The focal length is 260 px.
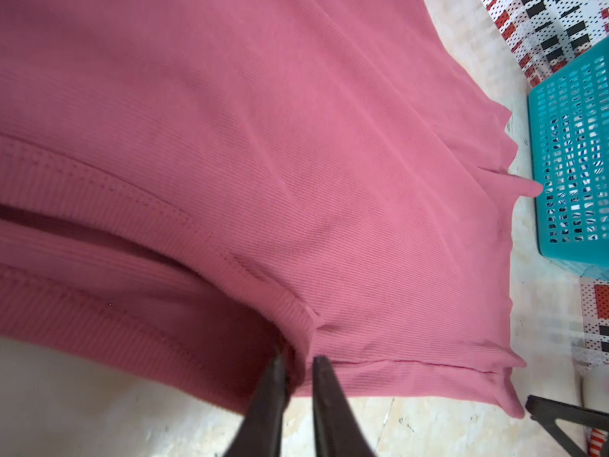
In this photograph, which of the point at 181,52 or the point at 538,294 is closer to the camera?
the point at 181,52

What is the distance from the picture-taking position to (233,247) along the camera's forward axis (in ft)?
0.37

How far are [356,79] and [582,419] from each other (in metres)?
0.33

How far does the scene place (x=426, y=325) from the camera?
19.4 cm

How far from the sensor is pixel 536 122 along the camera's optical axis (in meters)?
0.44

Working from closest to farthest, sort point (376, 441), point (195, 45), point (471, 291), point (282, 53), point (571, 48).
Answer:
point (195, 45) < point (282, 53) < point (376, 441) < point (471, 291) < point (571, 48)

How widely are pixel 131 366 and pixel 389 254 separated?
143 millimetres

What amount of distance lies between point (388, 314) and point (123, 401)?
0.14 m

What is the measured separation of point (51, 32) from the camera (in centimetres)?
8.2

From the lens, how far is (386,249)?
16.6cm

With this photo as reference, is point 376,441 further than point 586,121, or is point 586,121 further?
point 586,121

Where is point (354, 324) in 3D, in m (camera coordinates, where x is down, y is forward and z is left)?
(0.051, 0.148, -0.028)

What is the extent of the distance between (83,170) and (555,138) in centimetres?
58.3

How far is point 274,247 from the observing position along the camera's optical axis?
0.12 m

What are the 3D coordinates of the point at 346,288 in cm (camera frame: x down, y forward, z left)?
(3.1, 14.4, -2.3)

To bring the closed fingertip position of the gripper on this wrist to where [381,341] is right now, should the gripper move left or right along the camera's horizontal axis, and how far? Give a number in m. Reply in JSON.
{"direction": "right", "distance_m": 0.051}

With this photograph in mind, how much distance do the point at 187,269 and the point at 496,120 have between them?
0.39 metres

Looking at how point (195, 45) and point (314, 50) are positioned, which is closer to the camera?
point (195, 45)

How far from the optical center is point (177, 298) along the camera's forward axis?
0.10m

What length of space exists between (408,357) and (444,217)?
0.360 feet

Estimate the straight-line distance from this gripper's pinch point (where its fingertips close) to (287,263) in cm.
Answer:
4.4

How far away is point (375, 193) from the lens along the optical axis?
16.4 centimetres

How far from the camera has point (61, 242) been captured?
76 millimetres

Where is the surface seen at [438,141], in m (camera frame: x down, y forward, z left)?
(-0.066, 0.211, -0.108)

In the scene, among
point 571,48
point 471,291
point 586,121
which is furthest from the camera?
point 571,48

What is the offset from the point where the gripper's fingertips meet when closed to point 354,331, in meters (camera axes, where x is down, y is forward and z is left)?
(0.005, 0.053, -0.032)

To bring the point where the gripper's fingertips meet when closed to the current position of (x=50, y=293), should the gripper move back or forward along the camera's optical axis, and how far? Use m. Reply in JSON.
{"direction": "back", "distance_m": 0.021}
